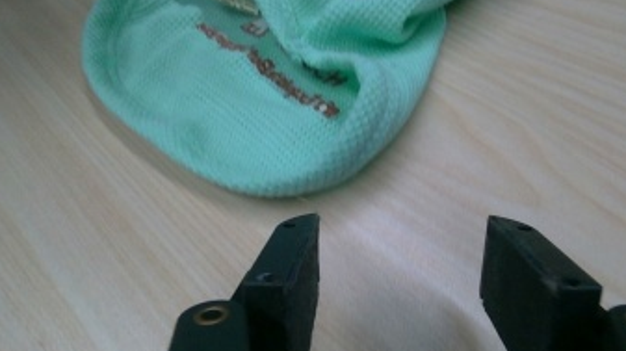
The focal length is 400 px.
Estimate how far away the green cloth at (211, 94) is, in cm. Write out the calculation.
Actual span ≈ 13.6 cm
Opposite edges: (97, 94), (420, 94)
Span in pixels = 420 − 97 = 323 px
Depth = focal length × actual span / span in pixels = 400 × 13.6 / 323 = 16.8 cm
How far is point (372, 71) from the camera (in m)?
0.147
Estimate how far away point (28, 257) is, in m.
0.138
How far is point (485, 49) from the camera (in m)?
0.181
